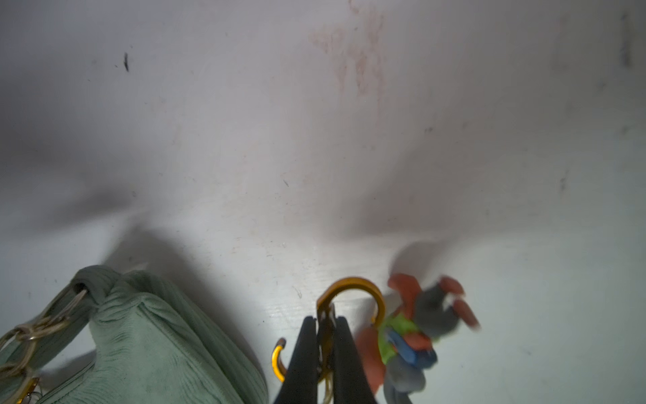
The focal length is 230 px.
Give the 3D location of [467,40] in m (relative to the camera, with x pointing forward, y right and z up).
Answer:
(0.110, 0.070, 0.072)

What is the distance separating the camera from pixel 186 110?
0.484 ft

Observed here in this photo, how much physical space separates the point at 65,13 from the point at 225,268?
7.90 inches

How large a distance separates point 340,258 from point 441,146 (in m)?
0.081

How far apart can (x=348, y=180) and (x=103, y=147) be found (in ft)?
0.598

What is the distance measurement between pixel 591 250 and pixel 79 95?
12.94 inches

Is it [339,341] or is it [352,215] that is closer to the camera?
[339,341]

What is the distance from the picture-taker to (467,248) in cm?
12.3

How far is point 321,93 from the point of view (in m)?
0.128

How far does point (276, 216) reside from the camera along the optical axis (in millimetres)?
144

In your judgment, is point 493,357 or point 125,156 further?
point 125,156

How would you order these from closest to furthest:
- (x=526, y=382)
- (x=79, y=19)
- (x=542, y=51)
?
(x=542, y=51) → (x=526, y=382) → (x=79, y=19)

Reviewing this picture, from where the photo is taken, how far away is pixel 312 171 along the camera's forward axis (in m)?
0.135

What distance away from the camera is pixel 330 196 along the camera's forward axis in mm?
135

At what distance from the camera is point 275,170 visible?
5.50 inches

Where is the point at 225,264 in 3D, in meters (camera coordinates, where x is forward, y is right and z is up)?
(0.158, -0.069, -0.042)

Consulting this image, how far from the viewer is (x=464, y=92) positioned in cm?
11.3

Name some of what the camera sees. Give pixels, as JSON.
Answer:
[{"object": "decoration", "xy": [414, 336]}]
